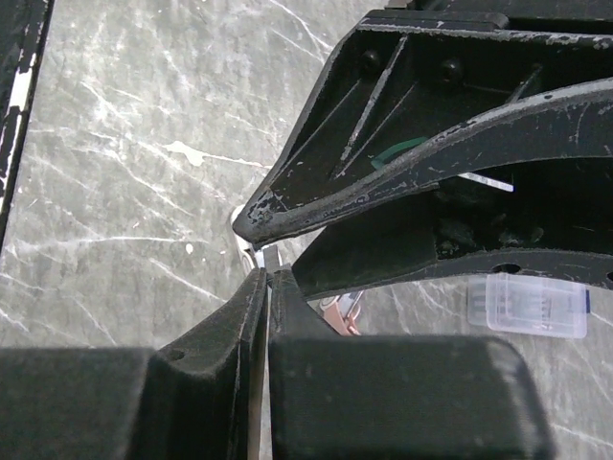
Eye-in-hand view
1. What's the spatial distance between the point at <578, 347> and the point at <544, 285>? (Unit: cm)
13.5
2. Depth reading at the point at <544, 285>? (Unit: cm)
45.8
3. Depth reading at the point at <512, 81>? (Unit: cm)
11.3
